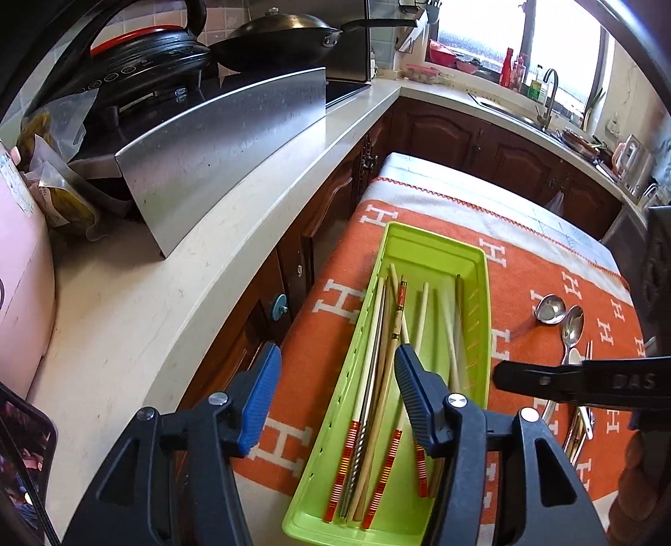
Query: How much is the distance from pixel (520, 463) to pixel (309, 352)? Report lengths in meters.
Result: Close to 0.199 m.
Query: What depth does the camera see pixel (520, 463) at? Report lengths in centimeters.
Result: 4.5 cm or so.
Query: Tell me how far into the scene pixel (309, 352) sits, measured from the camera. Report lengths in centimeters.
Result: Looks like 22.8 cm.
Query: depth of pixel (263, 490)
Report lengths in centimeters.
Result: Close to 15.1 cm.
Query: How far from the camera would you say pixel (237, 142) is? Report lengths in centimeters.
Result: The depth is 19.7 cm.
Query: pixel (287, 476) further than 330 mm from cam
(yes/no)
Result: no
